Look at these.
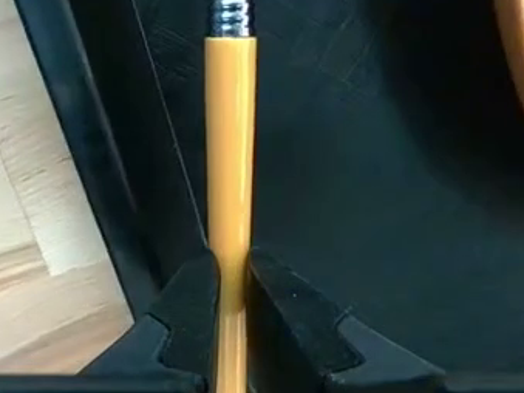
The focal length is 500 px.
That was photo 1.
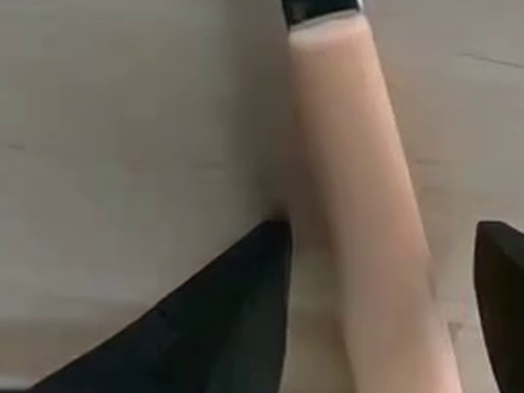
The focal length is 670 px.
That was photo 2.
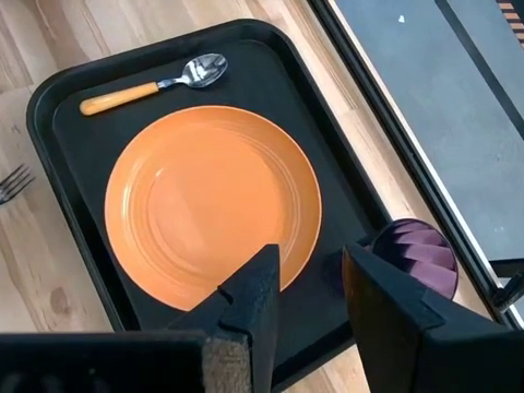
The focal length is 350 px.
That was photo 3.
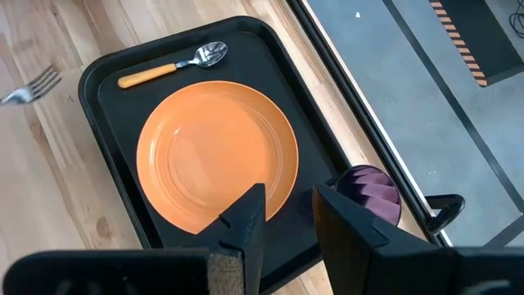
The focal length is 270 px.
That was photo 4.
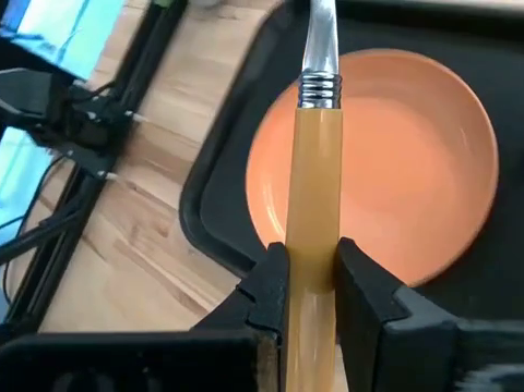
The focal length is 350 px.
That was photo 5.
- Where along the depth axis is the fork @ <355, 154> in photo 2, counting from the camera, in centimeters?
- It's 9.6 cm away.
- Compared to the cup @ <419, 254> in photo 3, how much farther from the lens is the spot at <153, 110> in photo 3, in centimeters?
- That's about 13.9 cm.
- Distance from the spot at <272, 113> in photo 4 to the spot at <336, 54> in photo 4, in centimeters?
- It comes to 20.3 cm.
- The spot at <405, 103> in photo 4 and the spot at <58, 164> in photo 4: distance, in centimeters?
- About 172.2 cm.
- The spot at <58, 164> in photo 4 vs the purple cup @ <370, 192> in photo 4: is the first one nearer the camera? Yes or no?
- no
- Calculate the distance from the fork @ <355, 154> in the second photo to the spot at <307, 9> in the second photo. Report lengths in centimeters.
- Best guess: 2.2 cm.
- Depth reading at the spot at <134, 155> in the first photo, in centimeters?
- About 12.1 cm.
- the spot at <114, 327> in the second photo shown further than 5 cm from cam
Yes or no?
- yes
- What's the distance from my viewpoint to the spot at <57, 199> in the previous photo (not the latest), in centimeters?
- The depth is 38.5 cm.
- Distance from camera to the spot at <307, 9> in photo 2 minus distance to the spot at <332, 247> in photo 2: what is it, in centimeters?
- Something like -3.1 cm.
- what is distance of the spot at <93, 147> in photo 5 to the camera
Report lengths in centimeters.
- Maybe 58.0 cm.
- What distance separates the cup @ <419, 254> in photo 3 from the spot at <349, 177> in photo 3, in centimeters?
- 17.8 cm
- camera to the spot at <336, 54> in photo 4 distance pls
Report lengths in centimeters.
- The spot at <336, 54> in photo 4 sits about 54.5 cm away.
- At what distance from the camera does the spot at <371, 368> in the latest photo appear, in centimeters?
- Roughly 6.6 cm.
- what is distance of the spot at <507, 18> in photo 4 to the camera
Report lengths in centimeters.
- It's roughly 201.3 cm from the lens.
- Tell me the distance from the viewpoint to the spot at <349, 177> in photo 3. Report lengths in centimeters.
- I'd say 48.7 cm.
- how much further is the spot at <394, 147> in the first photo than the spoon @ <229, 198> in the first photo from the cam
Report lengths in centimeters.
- The gap is 4.1 cm.
